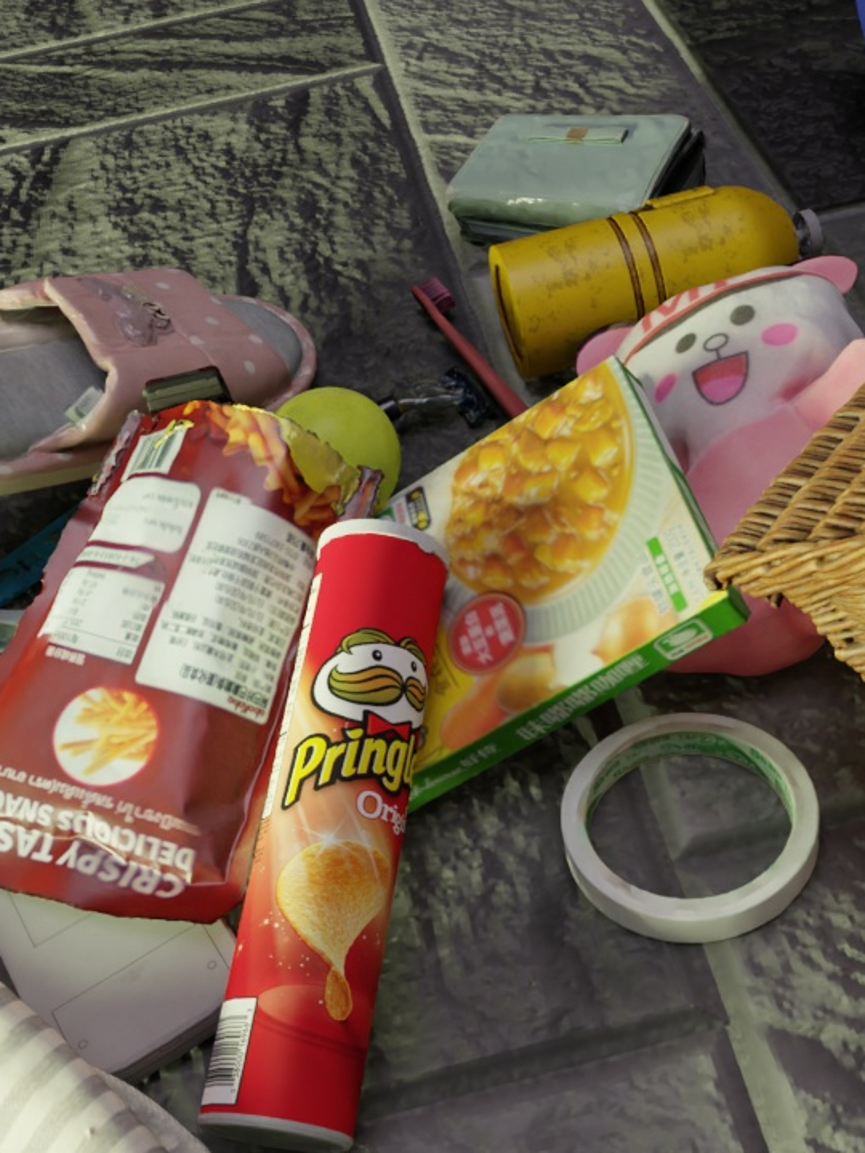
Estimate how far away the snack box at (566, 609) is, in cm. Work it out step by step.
Edge pixels: (411, 804), (748, 611)
Real size ≈ 15.4 cm
Size in pixels = √((748 - 411)² + (804 - 611)²) = 388 px
Focal length ≈ 1470 px
Depth = focal length × real size / size in pixels = 1470 × 15.4 / 388 = 58.3 cm
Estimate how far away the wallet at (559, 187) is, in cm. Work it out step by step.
Edge pixels: (446, 197), (701, 135)
Real size ≈ 15.0 cm
Size in pixels = √((701 - 446)² + (197 - 135)²) = 262 px
Depth = focal length × real size / size in pixels = 1470 × 15.0 / 262 = 84.2 cm
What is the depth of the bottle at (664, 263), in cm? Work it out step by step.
Edge pixels: (498, 315), (819, 223)
Real size ≈ 17.0 cm
Size in pixels = √((819 - 498)² + (315 - 223)²) = 334 px
Depth = focal length × real size / size in pixels = 1470 × 17.0 / 334 = 74.8 cm
